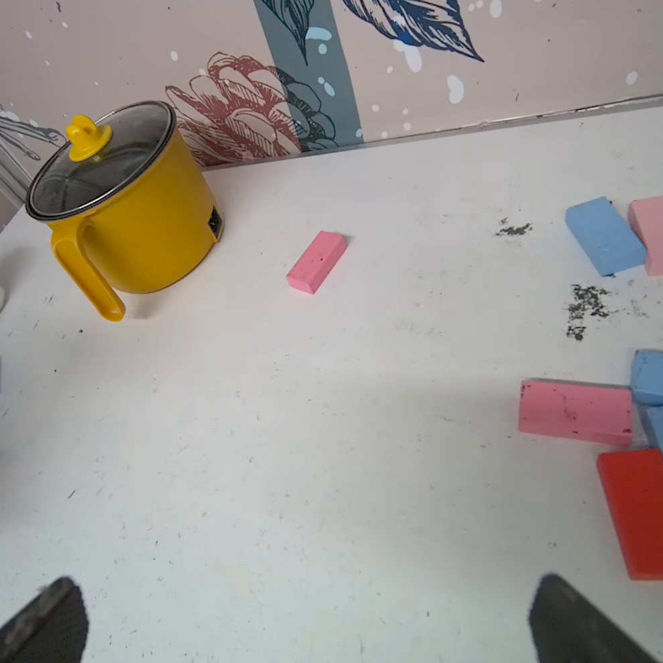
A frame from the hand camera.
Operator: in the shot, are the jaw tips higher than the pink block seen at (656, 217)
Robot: No
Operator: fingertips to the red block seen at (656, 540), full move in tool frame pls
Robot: 17.7 cm to the right / 10.0 cm down / 10.3 cm forward
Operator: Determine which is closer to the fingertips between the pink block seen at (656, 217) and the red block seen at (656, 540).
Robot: The red block
